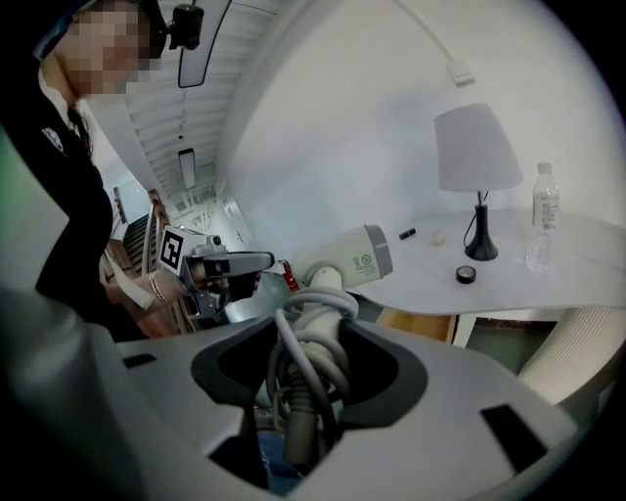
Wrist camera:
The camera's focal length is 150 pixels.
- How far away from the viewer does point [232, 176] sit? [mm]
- Approximately 2066 mm
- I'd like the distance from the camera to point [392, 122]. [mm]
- Approximately 517 mm
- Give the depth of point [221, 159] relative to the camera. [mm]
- Approximately 2103 mm
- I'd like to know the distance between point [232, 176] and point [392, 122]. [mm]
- Approximately 2342 mm
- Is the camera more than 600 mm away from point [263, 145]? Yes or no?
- Yes
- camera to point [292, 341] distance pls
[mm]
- Approximately 81 mm
